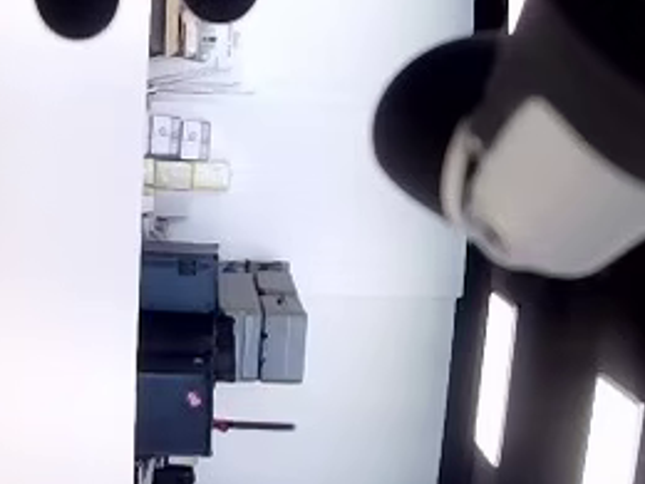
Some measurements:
> How far back is the surface at (380, 45) relative to the surface at (28, 398), as seen by the camera?
Approx. 3.96 m.
> From the camera, how far is the surface at (539, 480)?
Approx. 3.65 m.
> need distance the surface at (286, 110) to the surface at (380, 45)
Approx. 0.47 m.
> Estimate the camera's range to the surface at (537, 296).
Approx. 3.88 m.
> the surface at (286, 110) further than 2 m from cam
Reply YES or NO.
YES.
